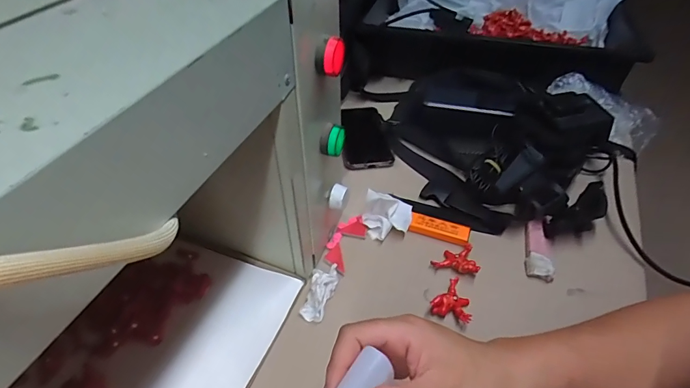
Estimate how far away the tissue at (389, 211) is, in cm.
45.5
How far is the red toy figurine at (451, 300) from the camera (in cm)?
39.3
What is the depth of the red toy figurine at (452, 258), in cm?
43.1
